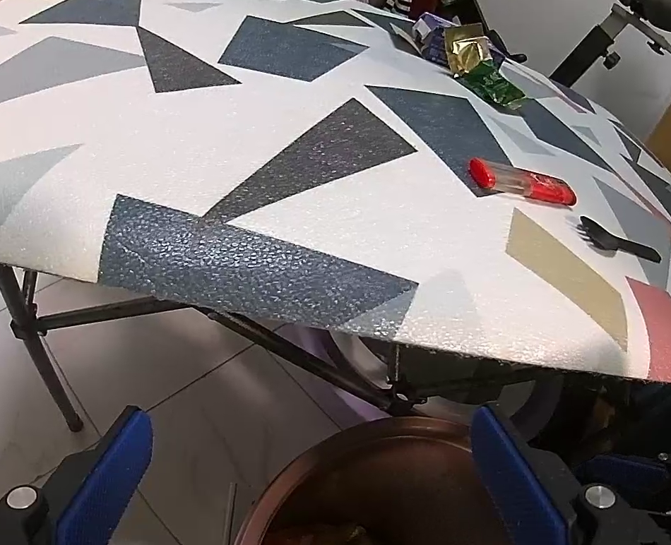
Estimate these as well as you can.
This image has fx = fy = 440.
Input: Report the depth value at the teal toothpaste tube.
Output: Not in view.
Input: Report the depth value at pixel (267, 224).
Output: 6.4in.
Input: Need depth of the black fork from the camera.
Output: 10.1in.
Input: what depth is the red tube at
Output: 9.6in.
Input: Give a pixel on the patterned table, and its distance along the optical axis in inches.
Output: (86, 214), 5.6in
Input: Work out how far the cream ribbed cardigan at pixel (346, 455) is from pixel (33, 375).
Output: Not in frame.
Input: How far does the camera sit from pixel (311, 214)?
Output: 6.9in.
